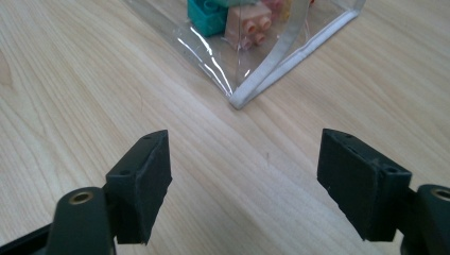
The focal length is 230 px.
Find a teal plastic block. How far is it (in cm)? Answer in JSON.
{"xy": [207, 14], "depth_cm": 19.3}
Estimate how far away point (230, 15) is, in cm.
18.8
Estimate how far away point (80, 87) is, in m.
0.167
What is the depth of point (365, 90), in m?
0.203
